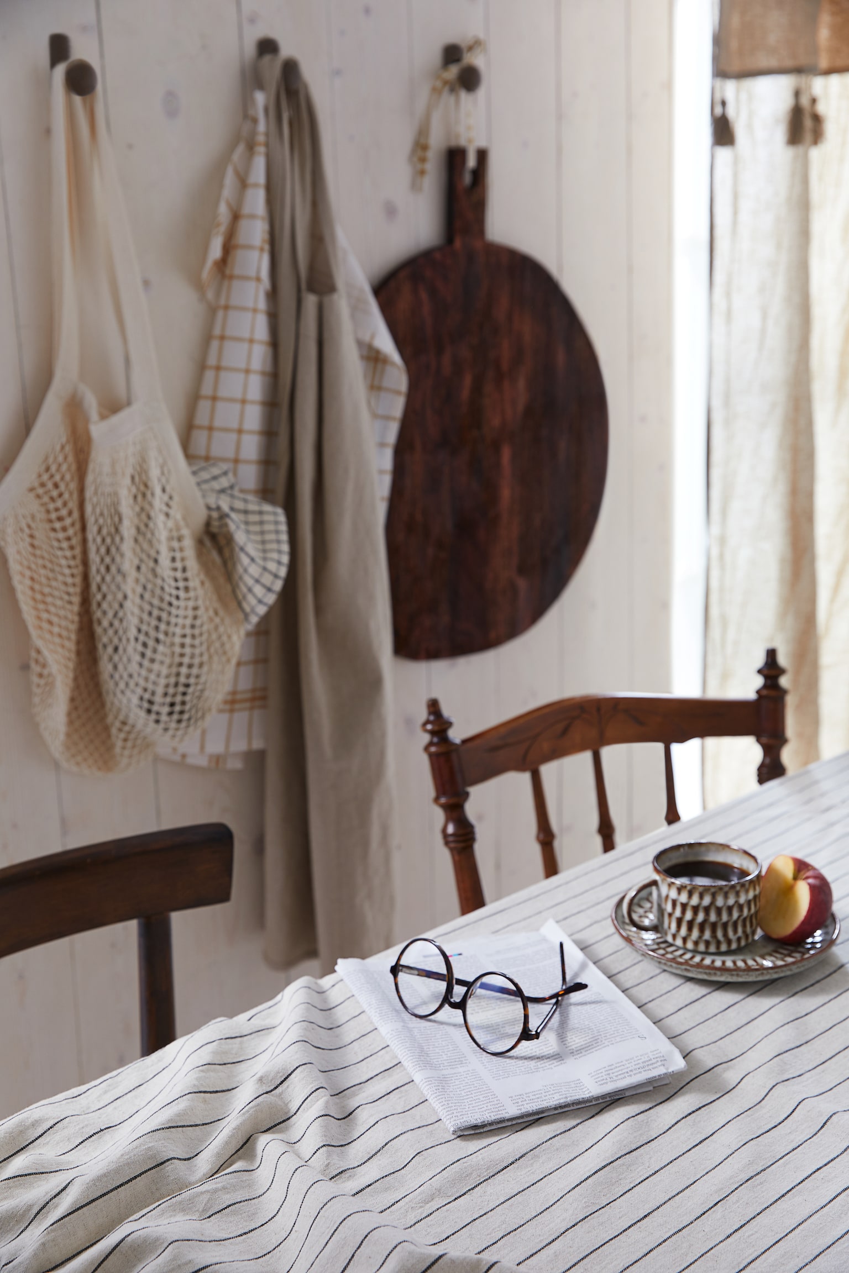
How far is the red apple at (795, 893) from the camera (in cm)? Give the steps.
Edges: (794, 857), (794, 944)
True size ~ 7.0 cm
Apparent size = 944 - 857 = 87 px
Focal length ~ 1050 px
Distance from the camera = focal length * true size / apparent size = 1050 * 7.0 / 87 = 84.5 cm
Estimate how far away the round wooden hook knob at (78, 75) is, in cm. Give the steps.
Edges: (80, 58), (80, 97)
True size ~ 4.5 cm
Apparent size = 97 - 58 = 39 px
Distance from the camera = focal length * true size / apparent size = 1050 * 4.5 / 39 = 121.2 cm
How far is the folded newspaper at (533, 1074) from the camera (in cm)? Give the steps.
Edges: (336, 967), (684, 1068)
True size ~ 24.7 cm
Apparent size = sqrt((684 - 336)**2 + (1068 - 967)**2) = 362 px
Distance from the camera = focal length * true size / apparent size = 1050 * 24.7 / 362 = 71.6 cm
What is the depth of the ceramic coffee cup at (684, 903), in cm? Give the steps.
Edges: (625, 897), (760, 897)
True size ~ 10.8 cm
Apparent size = 760 - 625 = 135 px
Distance from the camera = focal length * true size / apparent size = 1050 * 10.8 / 135 = 84.0 cm
